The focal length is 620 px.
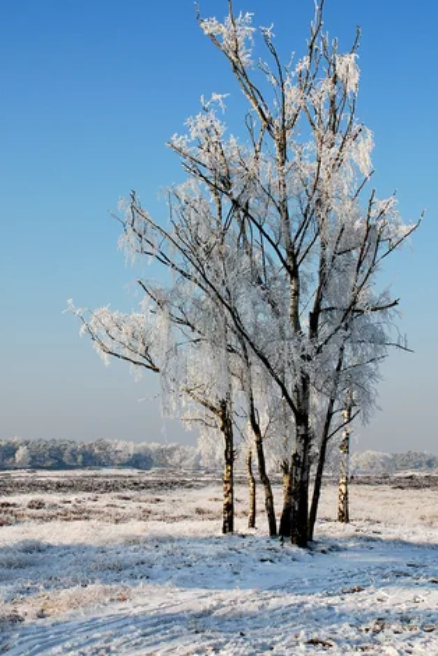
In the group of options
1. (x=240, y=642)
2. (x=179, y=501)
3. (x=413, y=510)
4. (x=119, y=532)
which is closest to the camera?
(x=240, y=642)

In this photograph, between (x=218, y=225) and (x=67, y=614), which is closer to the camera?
(x=67, y=614)

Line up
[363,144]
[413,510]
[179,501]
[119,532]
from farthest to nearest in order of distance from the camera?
1. [179,501]
2. [413,510]
3. [119,532]
4. [363,144]

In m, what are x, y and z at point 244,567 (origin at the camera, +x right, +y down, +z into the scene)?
(0.54, 5.05, 13.22)

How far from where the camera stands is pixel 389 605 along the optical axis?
10129 mm

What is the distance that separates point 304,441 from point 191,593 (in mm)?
7837

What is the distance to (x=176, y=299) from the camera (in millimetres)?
18134

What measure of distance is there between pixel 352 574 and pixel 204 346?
23.9 feet

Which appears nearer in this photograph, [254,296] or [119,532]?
[254,296]

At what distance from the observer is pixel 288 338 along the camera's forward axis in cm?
1737

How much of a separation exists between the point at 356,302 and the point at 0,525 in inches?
741

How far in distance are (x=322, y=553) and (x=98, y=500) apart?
3468 centimetres

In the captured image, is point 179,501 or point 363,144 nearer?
point 363,144

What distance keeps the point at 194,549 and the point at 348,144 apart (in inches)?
461

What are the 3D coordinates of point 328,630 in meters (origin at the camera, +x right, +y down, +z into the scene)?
(1.47, 4.04, 8.43)

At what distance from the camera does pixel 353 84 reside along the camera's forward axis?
18.0m

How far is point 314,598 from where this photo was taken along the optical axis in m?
10.3

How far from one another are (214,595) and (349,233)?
11682mm

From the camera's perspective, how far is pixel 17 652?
7323 millimetres

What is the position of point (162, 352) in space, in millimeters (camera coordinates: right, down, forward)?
(-1643, 701, 17954)

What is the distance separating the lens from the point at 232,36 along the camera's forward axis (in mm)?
17827

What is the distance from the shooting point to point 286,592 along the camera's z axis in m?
10.7

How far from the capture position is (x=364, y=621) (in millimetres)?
9015
